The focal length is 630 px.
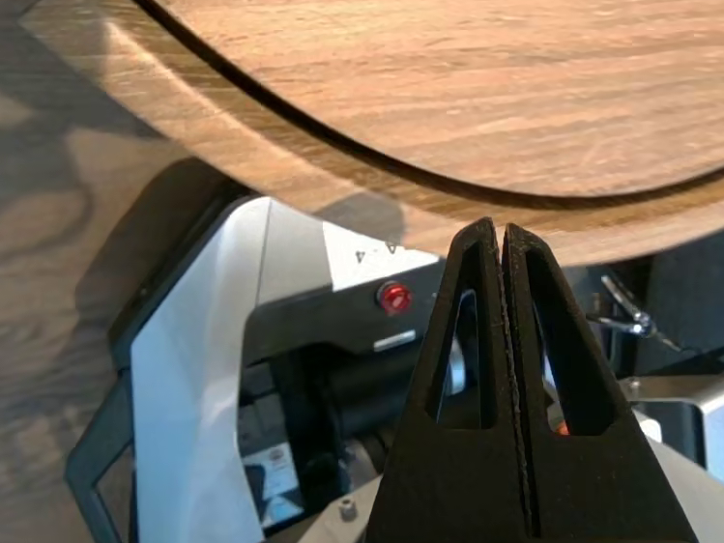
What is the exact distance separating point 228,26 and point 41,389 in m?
0.807

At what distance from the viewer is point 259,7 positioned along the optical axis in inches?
5.29

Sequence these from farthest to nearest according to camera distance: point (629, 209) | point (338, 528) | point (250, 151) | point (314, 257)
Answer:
point (314, 257) > point (338, 528) > point (629, 209) > point (250, 151)

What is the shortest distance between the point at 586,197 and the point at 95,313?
0.742 m

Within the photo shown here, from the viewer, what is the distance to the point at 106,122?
0.725 meters

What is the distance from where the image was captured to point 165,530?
2.166ft

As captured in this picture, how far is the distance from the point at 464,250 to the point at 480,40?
0.210ft

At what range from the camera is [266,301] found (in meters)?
0.554

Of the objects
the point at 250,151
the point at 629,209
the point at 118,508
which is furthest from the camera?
the point at 118,508

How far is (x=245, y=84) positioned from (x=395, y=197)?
0.144ft

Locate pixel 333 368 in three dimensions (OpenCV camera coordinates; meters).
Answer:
(-0.029, 0.100, 0.657)

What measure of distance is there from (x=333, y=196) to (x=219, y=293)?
1.325 feet

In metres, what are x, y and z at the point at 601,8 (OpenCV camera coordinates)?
(0.064, -0.070, 0.160)

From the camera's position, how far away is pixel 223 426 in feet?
2.008

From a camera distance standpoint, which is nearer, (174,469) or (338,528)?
(338,528)

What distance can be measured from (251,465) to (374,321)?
0.714ft

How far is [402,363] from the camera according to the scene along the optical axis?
677 mm

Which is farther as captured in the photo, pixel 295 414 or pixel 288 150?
pixel 295 414

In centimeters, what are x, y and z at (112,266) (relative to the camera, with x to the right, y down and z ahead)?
(-29.5, -0.6, 79.5)

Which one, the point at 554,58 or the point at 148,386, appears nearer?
the point at 554,58

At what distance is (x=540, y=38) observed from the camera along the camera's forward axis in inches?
6.21

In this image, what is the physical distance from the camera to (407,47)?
148mm

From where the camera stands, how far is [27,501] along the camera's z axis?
883 mm
